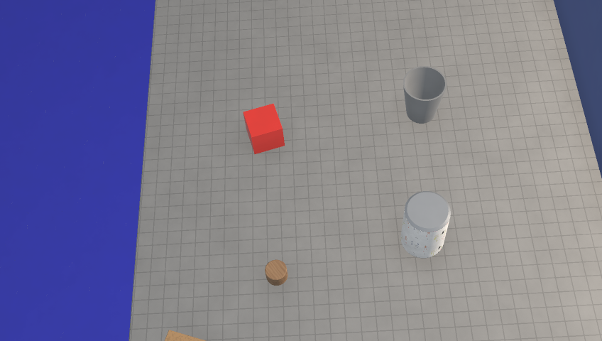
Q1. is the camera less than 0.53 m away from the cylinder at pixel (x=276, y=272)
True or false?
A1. false

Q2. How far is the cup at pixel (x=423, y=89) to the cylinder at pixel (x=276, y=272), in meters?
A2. 0.45

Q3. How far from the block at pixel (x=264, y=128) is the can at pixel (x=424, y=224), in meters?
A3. 0.35

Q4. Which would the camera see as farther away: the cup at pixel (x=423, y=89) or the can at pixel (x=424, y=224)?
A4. cup

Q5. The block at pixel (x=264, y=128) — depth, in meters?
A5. 1.40

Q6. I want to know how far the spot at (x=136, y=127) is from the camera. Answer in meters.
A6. 2.54

